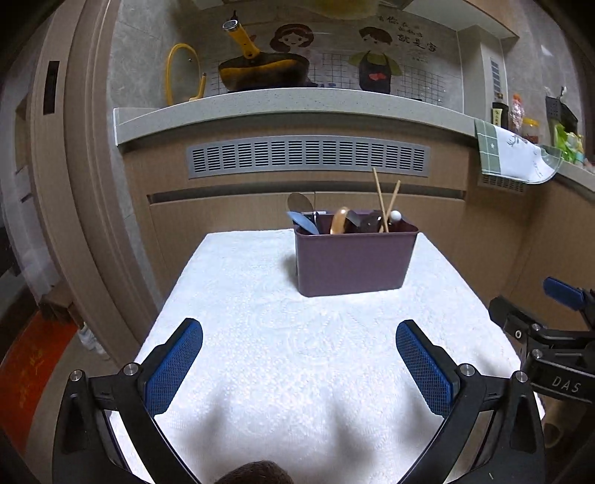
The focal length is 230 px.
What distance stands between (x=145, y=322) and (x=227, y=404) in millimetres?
539

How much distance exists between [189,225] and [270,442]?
0.53 metres

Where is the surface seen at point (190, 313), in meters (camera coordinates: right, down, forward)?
(-0.161, 0.093, 0.309)

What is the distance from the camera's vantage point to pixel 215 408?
7.33 inches

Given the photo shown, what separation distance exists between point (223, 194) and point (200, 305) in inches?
11.75

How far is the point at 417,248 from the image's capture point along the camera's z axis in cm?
47.1

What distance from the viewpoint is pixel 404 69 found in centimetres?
75.3

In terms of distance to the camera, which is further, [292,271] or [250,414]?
[292,271]

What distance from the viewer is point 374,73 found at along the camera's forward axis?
30.78 inches

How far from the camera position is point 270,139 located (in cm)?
45.3

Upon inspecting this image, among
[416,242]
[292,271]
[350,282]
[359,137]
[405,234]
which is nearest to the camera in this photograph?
[405,234]

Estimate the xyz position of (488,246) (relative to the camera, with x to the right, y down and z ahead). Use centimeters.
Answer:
(65.6, -1.7, 58.9)

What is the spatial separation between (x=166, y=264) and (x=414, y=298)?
648 mm

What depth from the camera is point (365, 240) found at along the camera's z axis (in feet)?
0.99

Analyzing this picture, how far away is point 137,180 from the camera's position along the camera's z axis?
479 mm

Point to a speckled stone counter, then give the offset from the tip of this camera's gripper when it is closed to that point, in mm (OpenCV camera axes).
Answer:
[282,102], offset (-32, -338, 262)

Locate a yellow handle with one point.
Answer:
[242, 41]

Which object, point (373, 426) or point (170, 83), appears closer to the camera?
point (373, 426)

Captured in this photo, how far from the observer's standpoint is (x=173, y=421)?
0.16 meters
